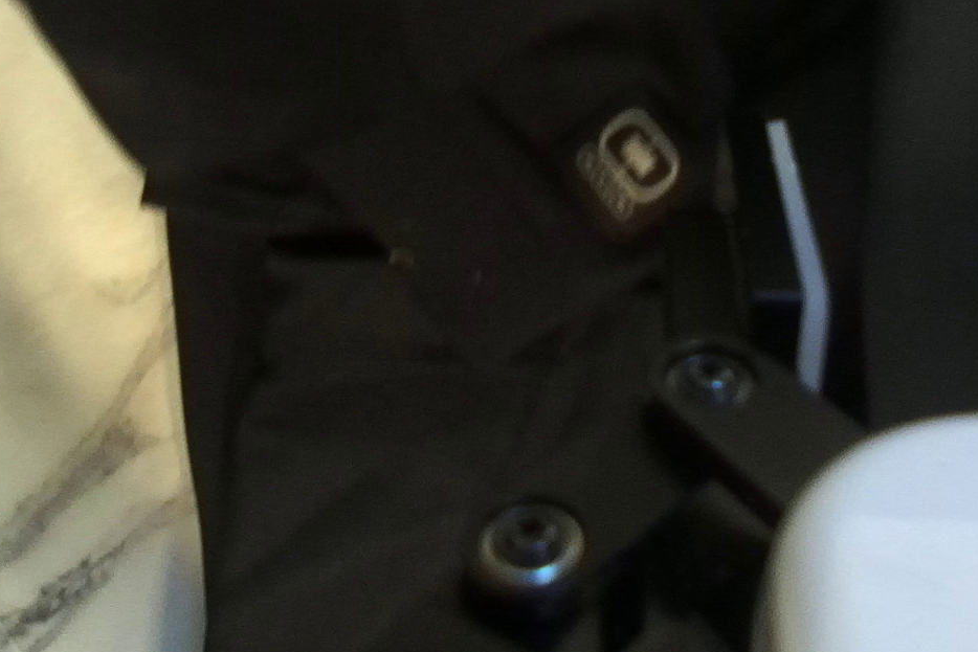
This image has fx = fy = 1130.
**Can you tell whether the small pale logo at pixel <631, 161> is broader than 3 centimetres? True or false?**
False.

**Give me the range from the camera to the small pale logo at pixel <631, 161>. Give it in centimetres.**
21.5

